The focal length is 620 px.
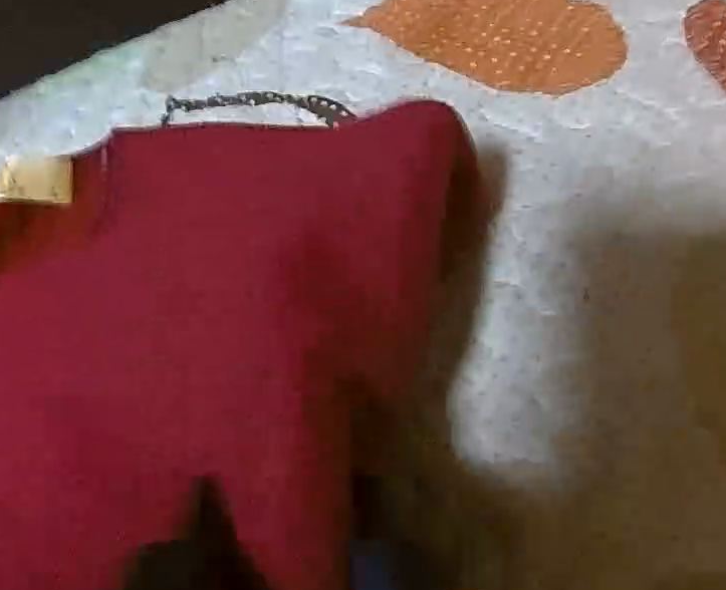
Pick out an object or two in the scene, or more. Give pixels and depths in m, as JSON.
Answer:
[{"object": "garment", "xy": [67, 386], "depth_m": 0.151}]

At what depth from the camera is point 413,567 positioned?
9.1 cm

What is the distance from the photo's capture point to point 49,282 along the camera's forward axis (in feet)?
0.585

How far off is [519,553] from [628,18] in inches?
7.13

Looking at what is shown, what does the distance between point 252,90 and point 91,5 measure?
5.84 inches

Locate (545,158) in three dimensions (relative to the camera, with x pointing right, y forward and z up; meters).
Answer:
(0.055, 0.176, 0.041)

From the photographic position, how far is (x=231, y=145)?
194mm

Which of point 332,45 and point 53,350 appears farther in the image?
point 332,45

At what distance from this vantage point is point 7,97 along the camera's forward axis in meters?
0.328

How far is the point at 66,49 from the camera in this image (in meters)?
0.316

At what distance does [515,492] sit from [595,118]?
11.4 centimetres

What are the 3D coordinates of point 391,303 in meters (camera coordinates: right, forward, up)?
(0.007, 0.146, -0.002)

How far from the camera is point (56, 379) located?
15.4 centimetres

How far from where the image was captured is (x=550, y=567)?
12.5cm

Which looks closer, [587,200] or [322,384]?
[322,384]

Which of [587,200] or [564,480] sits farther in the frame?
[587,200]

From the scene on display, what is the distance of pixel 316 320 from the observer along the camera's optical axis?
140mm

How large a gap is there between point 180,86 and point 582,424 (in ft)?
0.689
